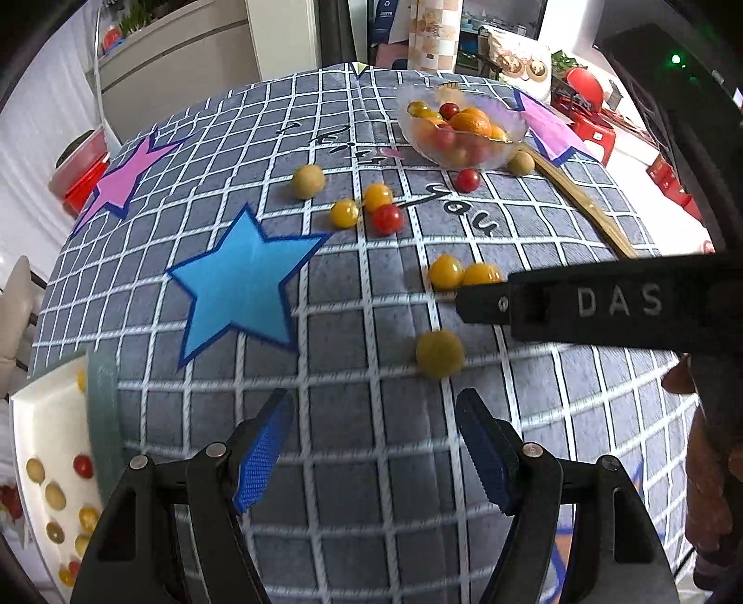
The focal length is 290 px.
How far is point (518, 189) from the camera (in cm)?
22.0
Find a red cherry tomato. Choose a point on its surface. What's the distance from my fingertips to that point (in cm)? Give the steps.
Where the fingertips would meet: pixel (373, 391), depth: about 13.1 cm
Red cherry tomato: pixel (388, 219), depth: about 18.2 cm
Ahead = object depth - fingertip depth = 18.2 - 13.1 = 5.1 cm
Right of the fingertips: about 1.0 cm
Down from the fingertips: about -10.0 cm
Straight-line distance = sqrt(ahead^2 + right^2 + down^2) = sqrt(5.1^2 + 1.0^2 + (-10.0)^2) = 11.3 cm
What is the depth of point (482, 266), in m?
0.16
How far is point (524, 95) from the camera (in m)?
0.32
